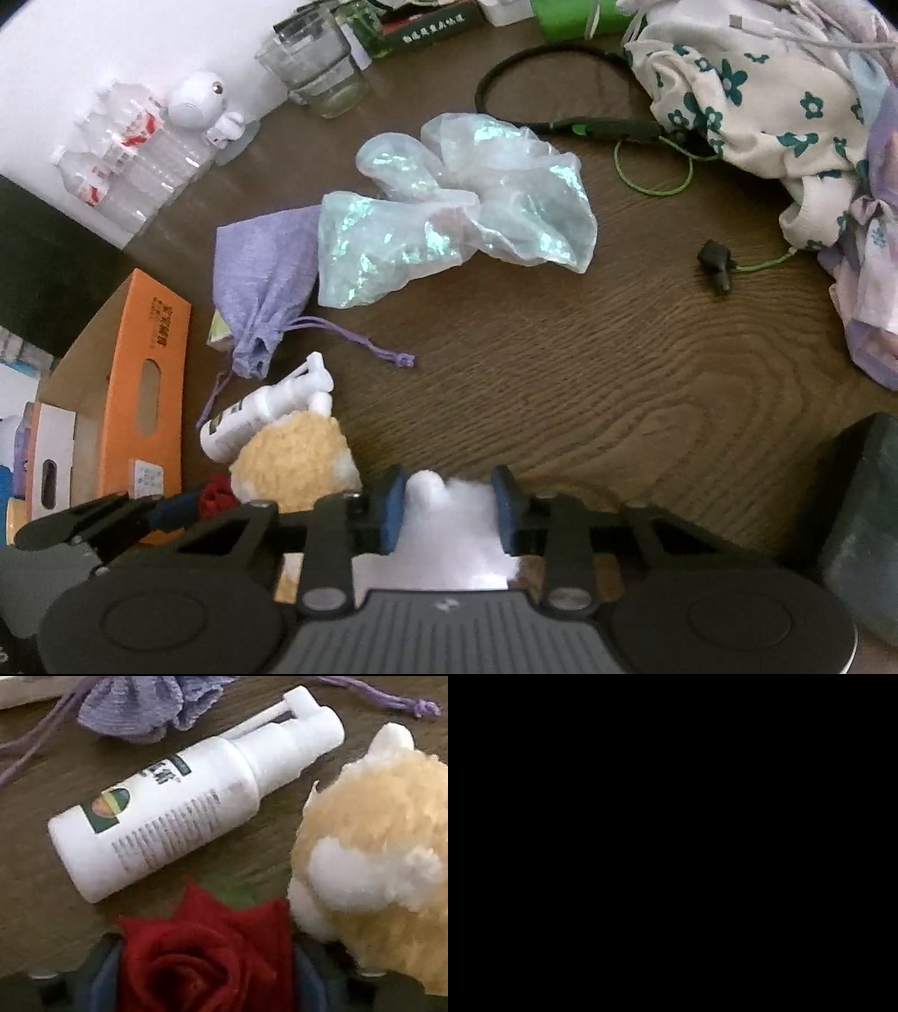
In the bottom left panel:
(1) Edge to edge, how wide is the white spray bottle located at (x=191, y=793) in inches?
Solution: roughly 1.1 in
